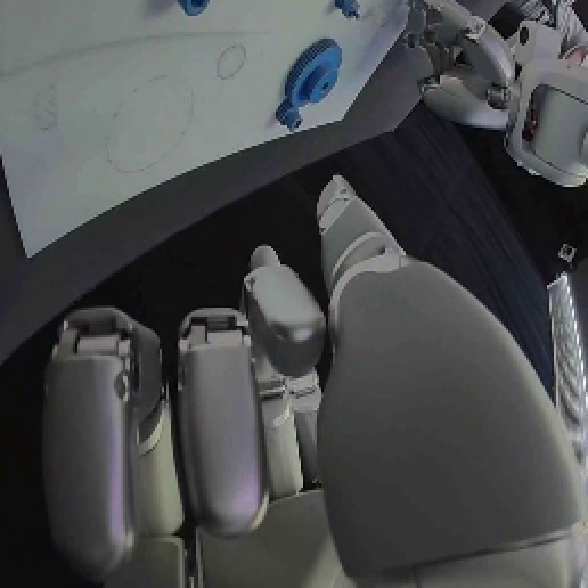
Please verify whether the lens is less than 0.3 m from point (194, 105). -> yep
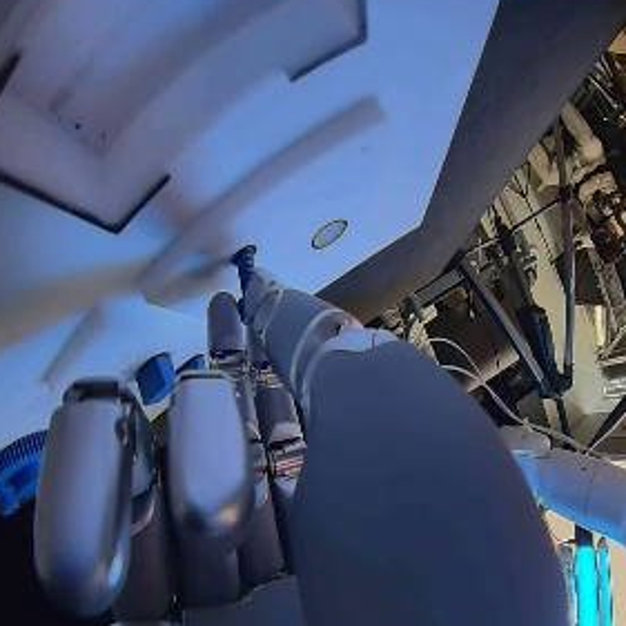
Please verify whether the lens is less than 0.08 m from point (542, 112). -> nope
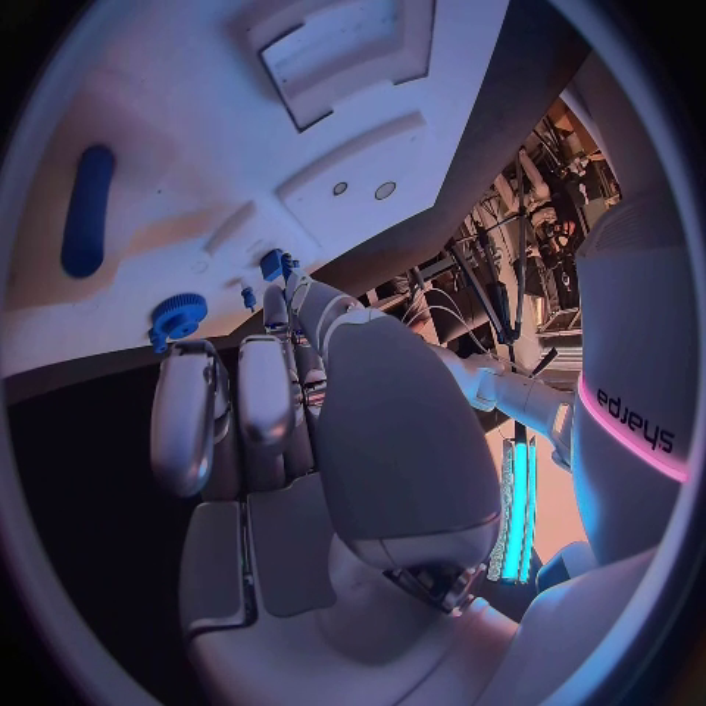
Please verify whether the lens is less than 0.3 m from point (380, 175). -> yep
